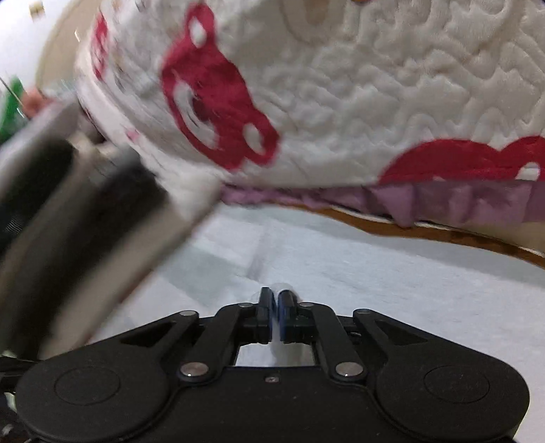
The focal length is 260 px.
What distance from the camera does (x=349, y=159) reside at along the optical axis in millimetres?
265

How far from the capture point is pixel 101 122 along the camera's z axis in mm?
520

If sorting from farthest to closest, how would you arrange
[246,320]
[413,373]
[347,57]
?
1. [347,57]
2. [246,320]
3. [413,373]

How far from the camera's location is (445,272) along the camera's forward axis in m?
0.19

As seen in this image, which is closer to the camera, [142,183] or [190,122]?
[142,183]

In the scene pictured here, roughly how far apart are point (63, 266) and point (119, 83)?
40.2 cm

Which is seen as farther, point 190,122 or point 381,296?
point 190,122

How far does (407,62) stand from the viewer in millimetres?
163

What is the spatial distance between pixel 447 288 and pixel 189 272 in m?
0.29

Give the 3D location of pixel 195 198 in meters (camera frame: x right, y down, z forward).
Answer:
(-0.114, -0.034, 0.377)

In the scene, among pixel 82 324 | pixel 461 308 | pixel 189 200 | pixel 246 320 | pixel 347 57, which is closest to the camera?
pixel 246 320

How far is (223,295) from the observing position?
0.878 feet

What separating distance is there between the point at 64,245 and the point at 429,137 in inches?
16.14

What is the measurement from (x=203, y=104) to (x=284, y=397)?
1.199 feet

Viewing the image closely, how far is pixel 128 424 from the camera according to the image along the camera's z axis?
32 millimetres

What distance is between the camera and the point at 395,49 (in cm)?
16.1

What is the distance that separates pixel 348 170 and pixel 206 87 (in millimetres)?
213

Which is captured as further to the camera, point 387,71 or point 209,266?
point 209,266

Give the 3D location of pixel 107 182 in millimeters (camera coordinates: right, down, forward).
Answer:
(-204, -51, 276)

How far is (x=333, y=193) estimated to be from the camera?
0.31m

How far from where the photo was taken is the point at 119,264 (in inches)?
11.72

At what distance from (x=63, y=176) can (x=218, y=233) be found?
22.4 centimetres

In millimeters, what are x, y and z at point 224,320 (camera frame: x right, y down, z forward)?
(-16, 34, 84)
